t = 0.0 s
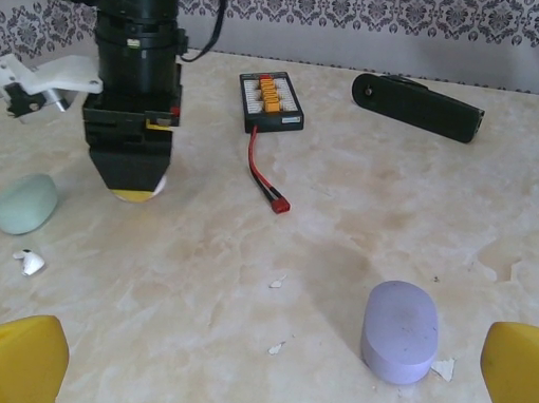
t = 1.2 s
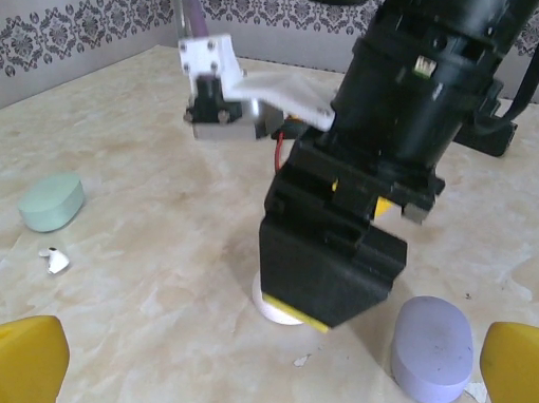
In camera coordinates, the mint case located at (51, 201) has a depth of 13 inches.
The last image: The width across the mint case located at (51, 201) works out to 2 inches.
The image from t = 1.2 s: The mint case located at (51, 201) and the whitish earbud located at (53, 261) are 2 inches apart.
